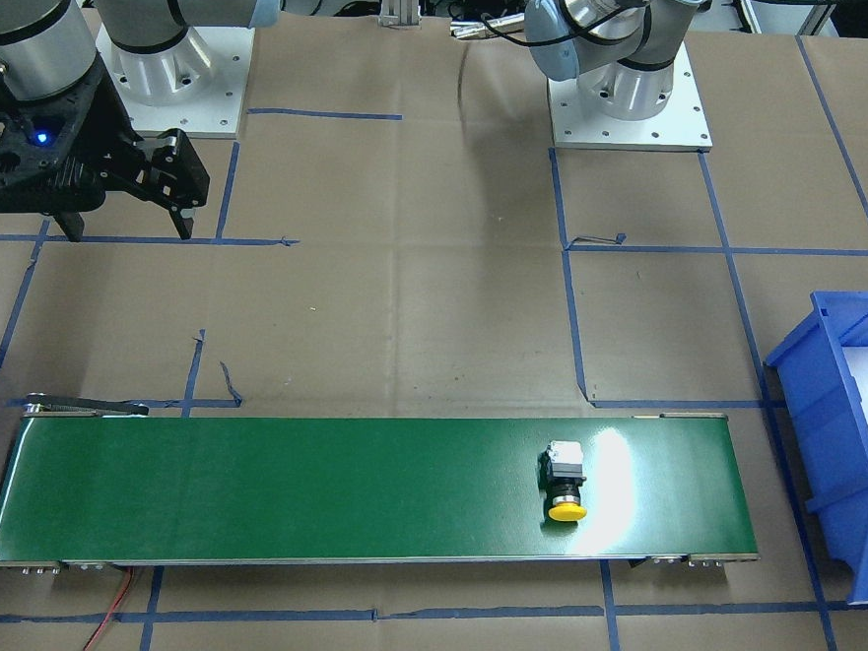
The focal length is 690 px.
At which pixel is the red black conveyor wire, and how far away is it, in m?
(128, 569), 0.726 m
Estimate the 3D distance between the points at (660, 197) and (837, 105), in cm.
39.5
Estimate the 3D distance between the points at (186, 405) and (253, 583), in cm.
23.0
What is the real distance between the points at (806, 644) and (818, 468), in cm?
19.4
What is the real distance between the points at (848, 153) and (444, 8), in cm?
150.1
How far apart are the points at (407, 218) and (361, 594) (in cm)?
50.7
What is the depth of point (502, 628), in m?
0.735
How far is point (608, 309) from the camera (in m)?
0.939
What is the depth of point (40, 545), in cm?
68.7
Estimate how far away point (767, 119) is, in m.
1.143
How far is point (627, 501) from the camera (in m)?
0.740
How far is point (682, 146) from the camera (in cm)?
108.7
